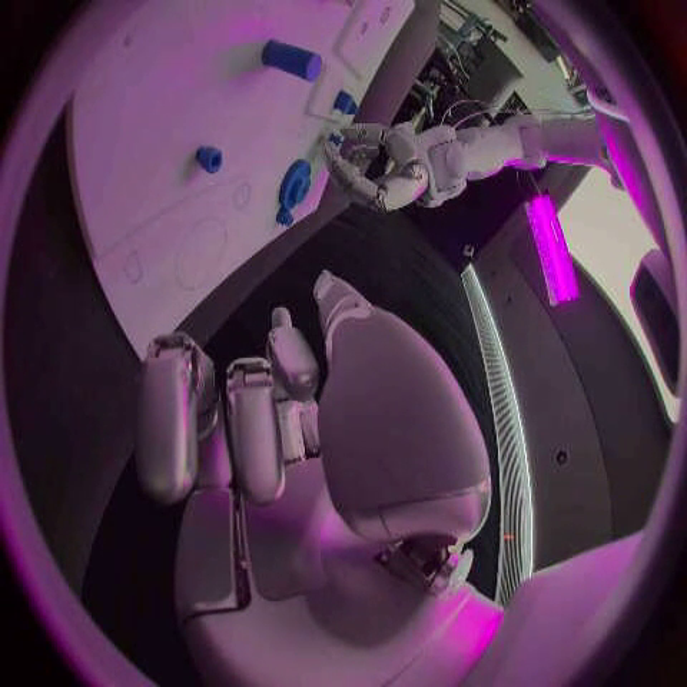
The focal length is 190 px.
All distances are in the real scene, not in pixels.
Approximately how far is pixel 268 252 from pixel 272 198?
10.7cm

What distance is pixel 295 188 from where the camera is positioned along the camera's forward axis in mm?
228

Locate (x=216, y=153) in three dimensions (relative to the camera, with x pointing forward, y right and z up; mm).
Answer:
(83, -75, 93)

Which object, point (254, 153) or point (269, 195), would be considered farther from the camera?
point (269, 195)

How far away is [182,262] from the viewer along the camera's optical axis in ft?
0.437

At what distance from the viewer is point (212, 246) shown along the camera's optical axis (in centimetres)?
16.3

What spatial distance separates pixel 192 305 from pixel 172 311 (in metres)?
0.030

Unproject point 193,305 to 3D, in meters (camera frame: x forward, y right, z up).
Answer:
(0.181, -0.163, 0.033)

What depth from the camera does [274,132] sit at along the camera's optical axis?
139 millimetres

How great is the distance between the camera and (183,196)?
96 mm

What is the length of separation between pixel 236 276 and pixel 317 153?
0.635ft

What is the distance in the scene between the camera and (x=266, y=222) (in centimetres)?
23.9

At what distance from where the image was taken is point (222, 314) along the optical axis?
26.5 cm

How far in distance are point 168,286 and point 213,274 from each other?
0.216ft

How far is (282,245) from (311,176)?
0.409 ft

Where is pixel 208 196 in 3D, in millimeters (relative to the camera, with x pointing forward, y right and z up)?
(120, -107, 96)

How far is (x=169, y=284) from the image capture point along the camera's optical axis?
0.425ft

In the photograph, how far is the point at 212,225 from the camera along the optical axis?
14.6 centimetres

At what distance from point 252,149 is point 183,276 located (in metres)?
0.114
